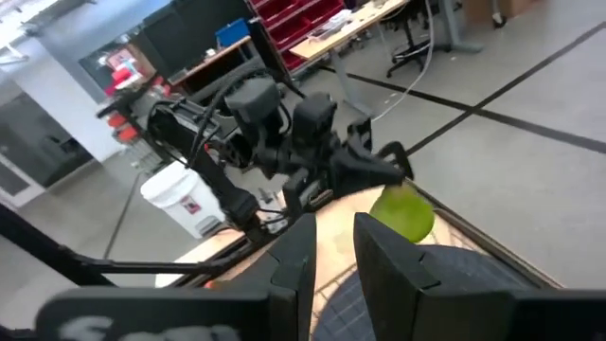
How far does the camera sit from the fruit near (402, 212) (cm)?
34.7 cm.

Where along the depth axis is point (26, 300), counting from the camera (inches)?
120.2 in.

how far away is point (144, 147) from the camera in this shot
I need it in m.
2.517 m.

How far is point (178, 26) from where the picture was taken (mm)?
3973 mm.

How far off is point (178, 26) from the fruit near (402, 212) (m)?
4.477 m.

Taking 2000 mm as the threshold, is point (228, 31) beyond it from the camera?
Yes.

